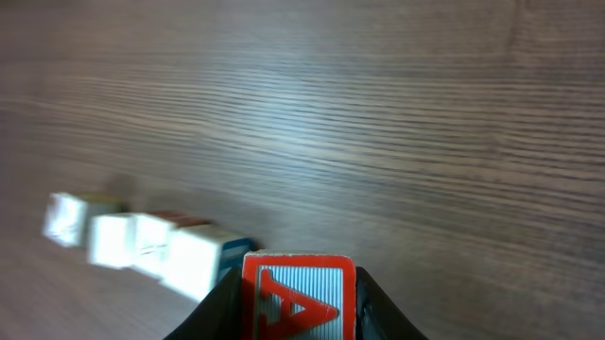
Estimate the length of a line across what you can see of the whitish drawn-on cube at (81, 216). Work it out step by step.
Physical size ≈ 3.6 cm
Opposite edges: (81, 193), (81, 246)
Apparent size = 246 - 193 = 53 px
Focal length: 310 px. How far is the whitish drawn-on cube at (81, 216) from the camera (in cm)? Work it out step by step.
Distance = focal length * physical size / apparent size = 310 * 3.6 / 53 = 21.1 cm
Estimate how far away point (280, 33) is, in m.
0.180
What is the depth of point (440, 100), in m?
0.142
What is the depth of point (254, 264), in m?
0.086
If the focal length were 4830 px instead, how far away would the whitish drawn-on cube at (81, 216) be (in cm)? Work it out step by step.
Distance = focal length * physical size / apparent size = 4830 * 3.6 / 53 = 328.1 cm
